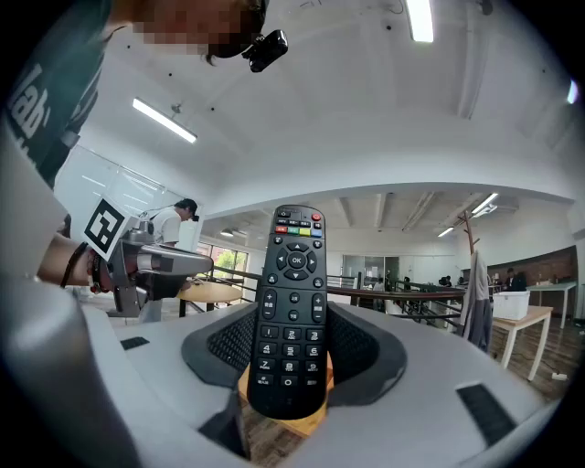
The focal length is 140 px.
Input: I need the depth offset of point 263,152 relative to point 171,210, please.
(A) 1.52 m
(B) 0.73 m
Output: A
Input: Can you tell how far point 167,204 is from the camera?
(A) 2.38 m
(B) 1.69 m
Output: A
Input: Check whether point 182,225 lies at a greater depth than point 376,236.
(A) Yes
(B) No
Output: B
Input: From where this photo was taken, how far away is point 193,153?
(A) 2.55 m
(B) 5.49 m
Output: A
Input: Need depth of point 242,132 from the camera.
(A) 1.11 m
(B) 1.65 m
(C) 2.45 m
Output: C
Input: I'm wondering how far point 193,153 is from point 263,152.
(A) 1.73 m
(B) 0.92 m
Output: A
